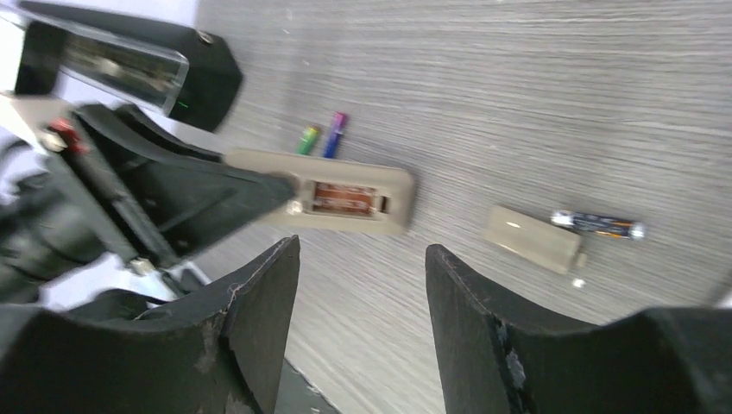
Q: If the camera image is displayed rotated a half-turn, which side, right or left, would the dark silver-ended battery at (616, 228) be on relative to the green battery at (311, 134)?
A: left
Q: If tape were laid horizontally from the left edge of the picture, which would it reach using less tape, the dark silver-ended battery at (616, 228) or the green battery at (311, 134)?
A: the green battery
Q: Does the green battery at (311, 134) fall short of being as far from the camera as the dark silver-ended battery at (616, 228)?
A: no
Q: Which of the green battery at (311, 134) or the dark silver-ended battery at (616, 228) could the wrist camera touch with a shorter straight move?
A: the dark silver-ended battery
